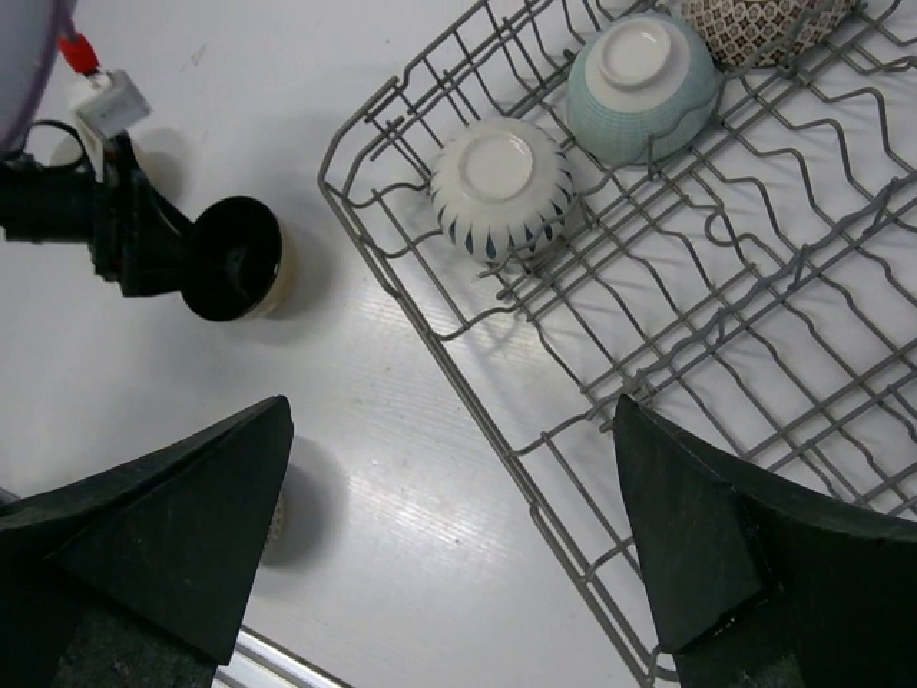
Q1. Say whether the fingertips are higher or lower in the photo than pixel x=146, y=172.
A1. Lower

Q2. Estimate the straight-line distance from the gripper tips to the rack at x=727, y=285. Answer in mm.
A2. Approx. 313 mm

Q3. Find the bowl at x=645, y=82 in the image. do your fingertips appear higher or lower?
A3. Lower

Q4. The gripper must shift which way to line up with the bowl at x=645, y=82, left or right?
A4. Right

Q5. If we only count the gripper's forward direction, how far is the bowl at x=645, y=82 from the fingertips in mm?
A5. Approx. 294 mm

